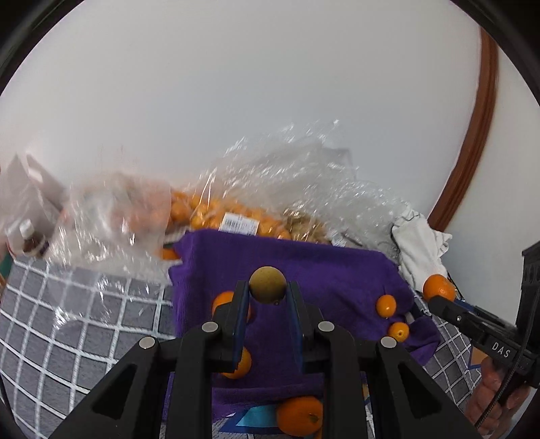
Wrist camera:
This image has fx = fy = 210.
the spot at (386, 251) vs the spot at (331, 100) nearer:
spot at (331, 100)
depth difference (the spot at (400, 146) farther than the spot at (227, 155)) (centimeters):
6.3
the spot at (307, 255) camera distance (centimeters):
31.4
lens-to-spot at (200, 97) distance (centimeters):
27.6
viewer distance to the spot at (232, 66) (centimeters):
25.1
